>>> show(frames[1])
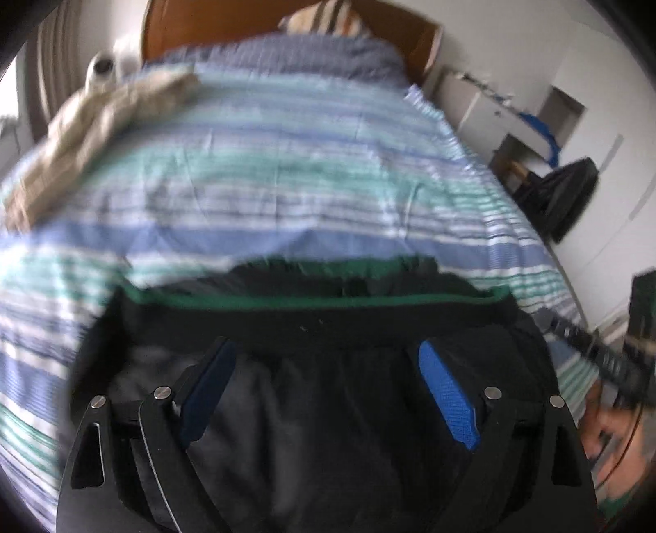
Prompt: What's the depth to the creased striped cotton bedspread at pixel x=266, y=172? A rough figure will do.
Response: About 363 millimeters

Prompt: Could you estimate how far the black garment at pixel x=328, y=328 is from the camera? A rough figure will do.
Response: About 201 millimeters

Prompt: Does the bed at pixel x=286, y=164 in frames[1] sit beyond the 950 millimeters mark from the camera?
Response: Nope

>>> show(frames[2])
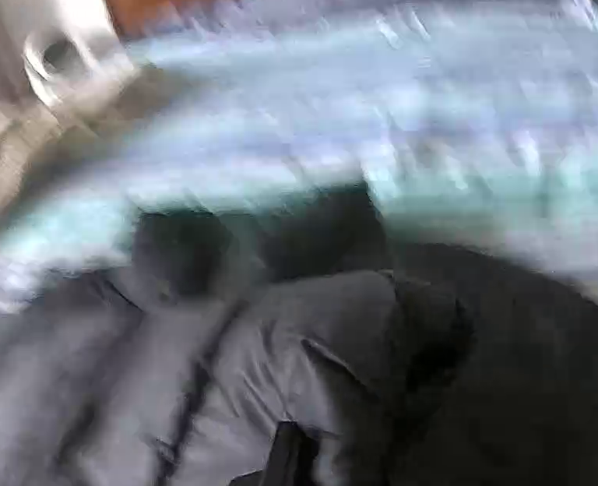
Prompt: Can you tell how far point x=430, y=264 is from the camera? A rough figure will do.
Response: About 296 millimeters

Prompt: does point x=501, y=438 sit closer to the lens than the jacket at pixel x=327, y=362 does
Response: Nope

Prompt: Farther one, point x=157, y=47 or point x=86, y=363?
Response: Point x=157, y=47

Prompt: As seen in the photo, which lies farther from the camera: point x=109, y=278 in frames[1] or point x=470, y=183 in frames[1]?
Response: Point x=470, y=183 in frames[1]

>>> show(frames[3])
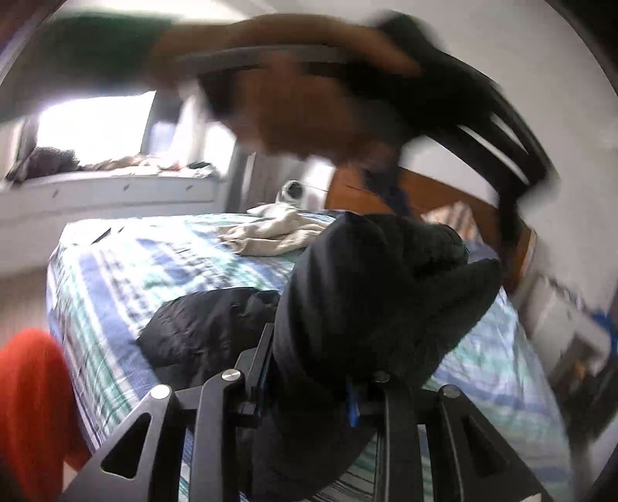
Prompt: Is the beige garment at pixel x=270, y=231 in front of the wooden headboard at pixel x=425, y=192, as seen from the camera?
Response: Yep

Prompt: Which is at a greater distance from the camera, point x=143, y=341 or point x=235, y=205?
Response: Point x=235, y=205

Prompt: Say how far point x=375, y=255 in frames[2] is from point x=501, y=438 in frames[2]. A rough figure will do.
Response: About 162 millimeters

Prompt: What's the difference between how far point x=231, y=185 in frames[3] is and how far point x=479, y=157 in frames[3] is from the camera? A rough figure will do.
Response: About 2137 millimeters

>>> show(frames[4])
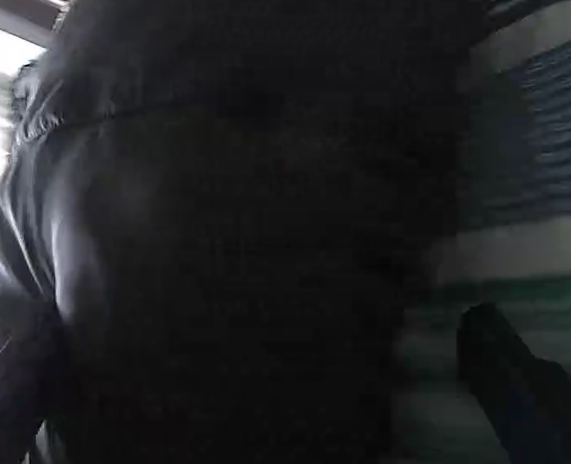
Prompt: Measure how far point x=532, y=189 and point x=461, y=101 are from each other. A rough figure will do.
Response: About 42 millimeters

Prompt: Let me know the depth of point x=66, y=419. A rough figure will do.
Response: About 105 millimeters

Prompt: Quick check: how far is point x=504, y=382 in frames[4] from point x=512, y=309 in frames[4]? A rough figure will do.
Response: About 34 millimeters

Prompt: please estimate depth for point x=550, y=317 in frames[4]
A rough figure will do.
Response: About 113 millimeters

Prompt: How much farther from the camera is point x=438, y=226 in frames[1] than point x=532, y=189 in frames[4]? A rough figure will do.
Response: 264 millimeters

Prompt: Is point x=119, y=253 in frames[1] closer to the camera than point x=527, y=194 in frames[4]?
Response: Nope

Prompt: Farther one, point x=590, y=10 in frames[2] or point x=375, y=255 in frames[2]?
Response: Point x=590, y=10 in frames[2]

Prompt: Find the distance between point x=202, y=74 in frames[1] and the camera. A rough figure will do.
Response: About 682 millimeters

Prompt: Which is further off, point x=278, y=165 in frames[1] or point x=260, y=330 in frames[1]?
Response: Point x=278, y=165 in frames[1]

